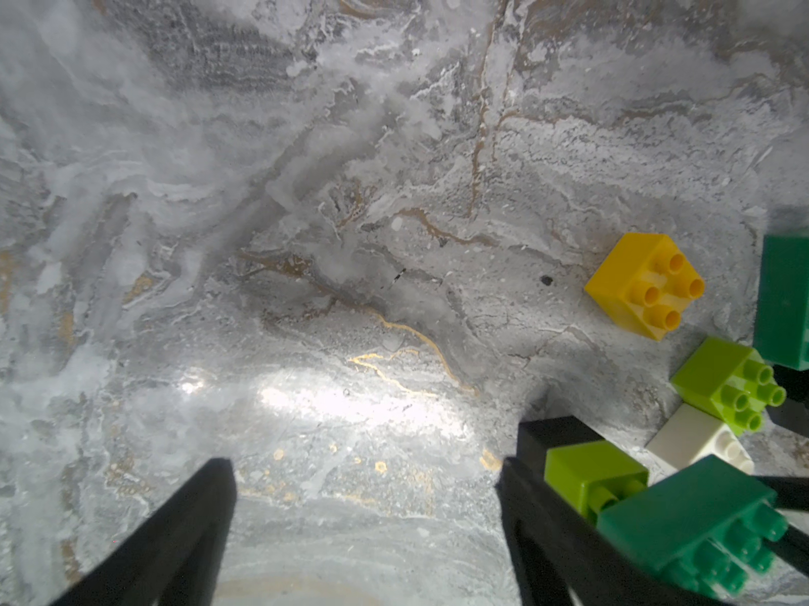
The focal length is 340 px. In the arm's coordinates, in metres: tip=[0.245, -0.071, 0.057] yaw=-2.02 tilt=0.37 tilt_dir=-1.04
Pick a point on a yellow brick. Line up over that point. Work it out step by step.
Yellow brick: pixel (645, 285)
Going straight down, the gripper lands at: (342, 397)
Error right in the image ≈ 0.122 m
Error up in the image ≈ 0.043 m
Image right, in the arm's axes = (cos(yaw), sin(yaw)) = (cos(-2.02), sin(-2.02)) = (-0.434, -0.901)
Image up, in the arm's axes = (-sin(yaw), cos(yaw)) = (0.901, -0.434)
Move = error right · image right + error up · image up = 0.122 · (-0.434, -0.901) + 0.043 · (0.901, -0.434) = (-0.014, -0.129) m
Goal = tip + move = (0.245, -0.071) + (-0.014, -0.129) = (0.231, -0.200) m
Length of the move = √((-0.014)² + (-0.129)²) = 0.130 m
Lined up to begin with (within 0.02 m)? 0.130 ≥ 0.02, so no
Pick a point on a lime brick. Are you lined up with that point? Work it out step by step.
Lime brick: pixel (723, 382)
Going straight down, the gripper lands at: (342, 397)
Error right in the image ≈ 0.181 m
Error up in the image ≈ -0.003 m
Image right, in the arm's axes = (cos(yaw), sin(yaw)) = (cos(-2.02), sin(-2.02)) = (-0.434, -0.901)
Image up, in the arm's axes = (-sin(yaw), cos(yaw)) = (0.901, -0.434)
Move = error right · image right + error up · image up = 0.181 · (-0.434, -0.901) + (-0.003) · (0.901, -0.434) = (-0.081, -0.162) m
Goal = tip + move = (0.245, -0.071) + (-0.081, -0.162) = (0.164, -0.233) m
Length of the move = √((-0.081)² + (-0.162)²) = 0.181 m
Lined up (within 0.02 m)? 0.181 ≥ 0.02, so no
